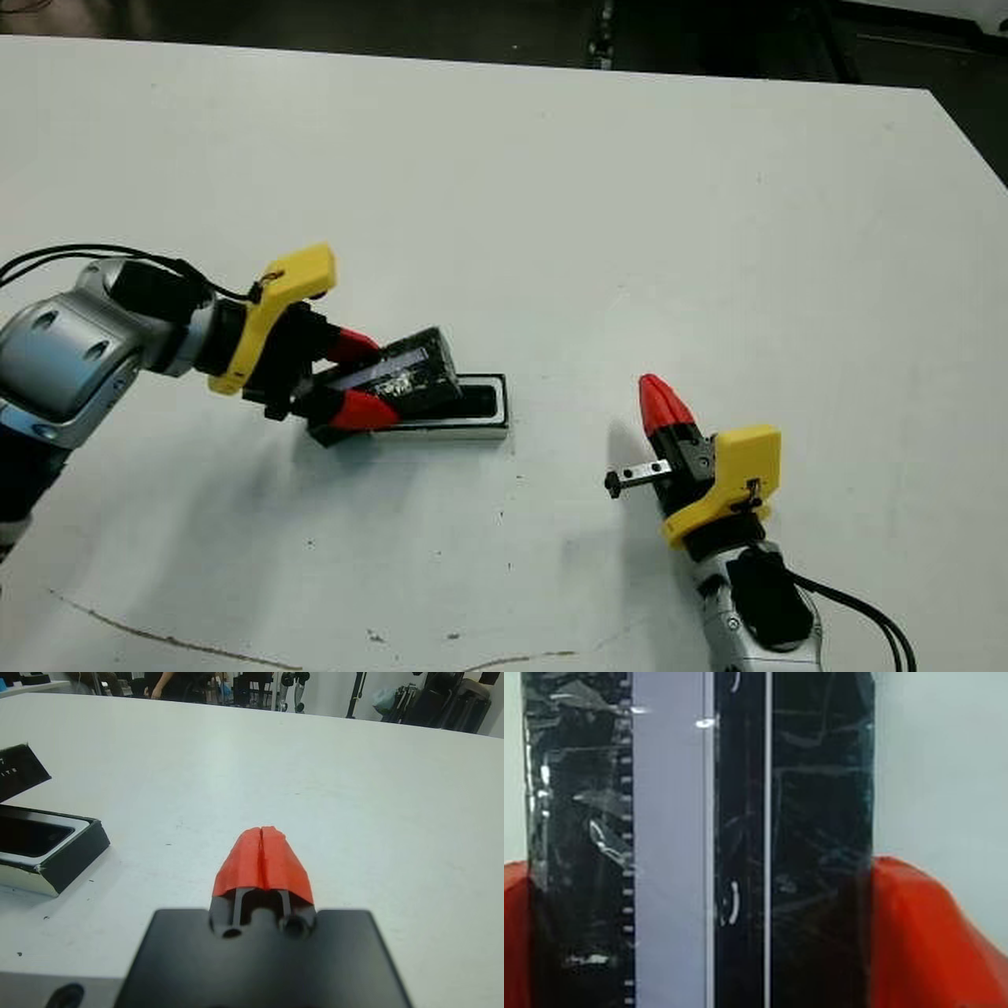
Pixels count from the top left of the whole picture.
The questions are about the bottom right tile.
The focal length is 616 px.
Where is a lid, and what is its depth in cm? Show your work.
Pixel: (697, 767)
Opposite edges: (527, 816), (871, 805)
Apparent span = √((871 - 527)² + (816 - 805)²) = 344 px
Real span ≈ 6.1 cm
Distance = focal length · real span / apparent span = 616 · 6.1 / 344 = 10.9 cm
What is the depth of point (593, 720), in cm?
10.7
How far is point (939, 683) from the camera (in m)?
0.177
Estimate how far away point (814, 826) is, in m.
0.108
